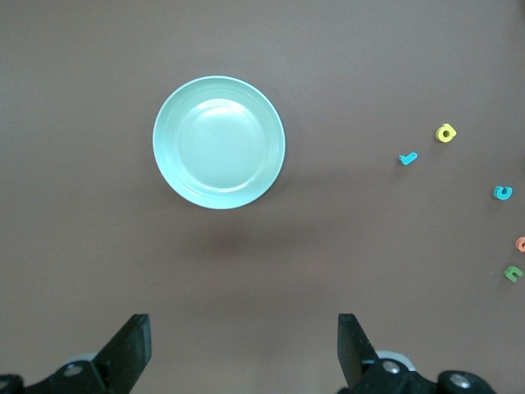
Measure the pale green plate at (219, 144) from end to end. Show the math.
True size ≈ 19.7 cm
Opposite edges: (171, 95), (266, 190)
Apparent size = √((266 − 171)² + (190 − 95)²) = 134 px
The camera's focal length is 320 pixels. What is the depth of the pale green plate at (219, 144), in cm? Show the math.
Distance = focal length × true size ÷ apparent size = 320 × 19.7 ÷ 134 = 47.0 cm
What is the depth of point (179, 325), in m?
0.574
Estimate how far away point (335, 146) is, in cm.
50.1
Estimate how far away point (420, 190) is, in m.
0.520
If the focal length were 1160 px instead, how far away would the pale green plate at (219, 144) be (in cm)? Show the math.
Distance = focal length × true size ÷ apparent size = 1160 × 19.7 ÷ 134 = 170.5 cm
